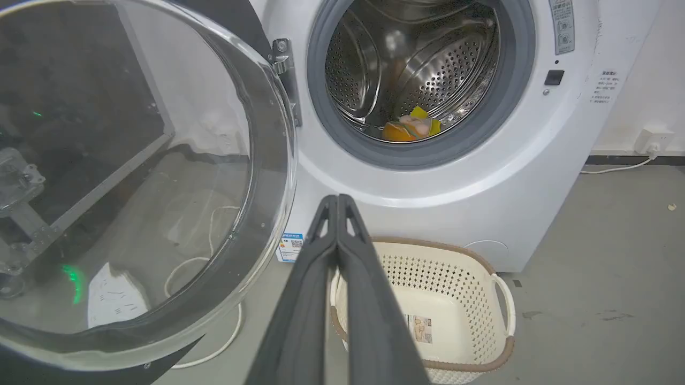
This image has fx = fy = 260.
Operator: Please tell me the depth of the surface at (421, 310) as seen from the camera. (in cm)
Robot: 59.3 cm.
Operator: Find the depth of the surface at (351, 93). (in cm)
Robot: 80.8 cm.
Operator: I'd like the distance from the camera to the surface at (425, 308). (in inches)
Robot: 23.5 in.
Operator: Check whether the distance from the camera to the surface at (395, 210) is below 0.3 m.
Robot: No.
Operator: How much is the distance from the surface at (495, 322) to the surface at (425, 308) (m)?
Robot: 0.172 m.
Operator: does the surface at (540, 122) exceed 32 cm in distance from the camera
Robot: Yes.
